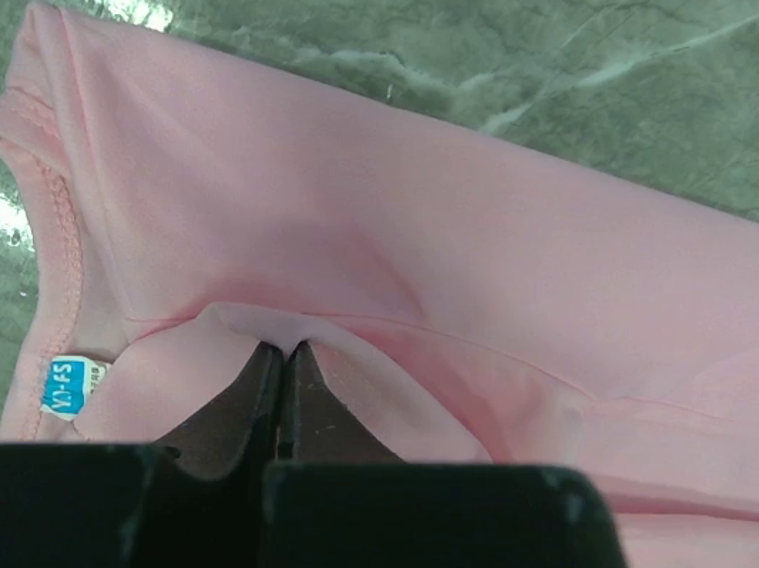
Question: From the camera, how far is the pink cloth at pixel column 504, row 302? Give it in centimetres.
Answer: 20 centimetres.

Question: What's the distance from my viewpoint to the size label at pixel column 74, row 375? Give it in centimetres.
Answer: 19 centimetres.

